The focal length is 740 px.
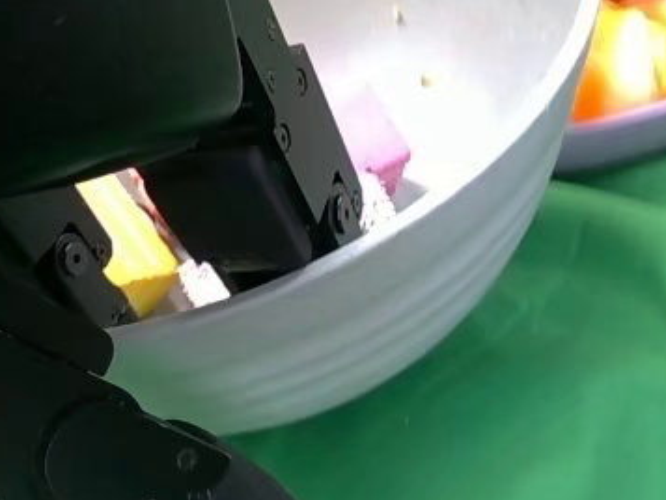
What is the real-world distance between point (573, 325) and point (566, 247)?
0.036m

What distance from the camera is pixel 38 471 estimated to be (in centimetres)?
9.5

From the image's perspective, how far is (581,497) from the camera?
15.7 centimetres

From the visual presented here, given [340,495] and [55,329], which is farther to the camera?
[340,495]

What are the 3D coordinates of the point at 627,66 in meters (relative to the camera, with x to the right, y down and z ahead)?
(0.098, -0.061, 0.260)

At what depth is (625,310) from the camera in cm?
20.1

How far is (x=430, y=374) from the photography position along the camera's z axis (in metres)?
0.202

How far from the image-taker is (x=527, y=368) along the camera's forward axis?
0.193 metres

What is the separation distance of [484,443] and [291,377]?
5.7 centimetres

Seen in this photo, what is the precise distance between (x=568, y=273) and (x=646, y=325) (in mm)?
32

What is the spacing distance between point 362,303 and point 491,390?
0.063m

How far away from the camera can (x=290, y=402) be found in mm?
157

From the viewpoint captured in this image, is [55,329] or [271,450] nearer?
[55,329]

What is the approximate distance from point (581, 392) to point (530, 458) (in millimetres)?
24

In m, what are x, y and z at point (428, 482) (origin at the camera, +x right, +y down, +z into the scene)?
(0.022, 0.055, 0.171)

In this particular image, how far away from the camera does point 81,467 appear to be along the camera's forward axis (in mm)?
98

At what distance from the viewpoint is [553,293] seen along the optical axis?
215mm

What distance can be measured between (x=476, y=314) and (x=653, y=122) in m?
0.090

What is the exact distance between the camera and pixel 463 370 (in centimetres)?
19.9

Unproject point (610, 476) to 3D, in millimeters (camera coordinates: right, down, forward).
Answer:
(60, 49, 160)
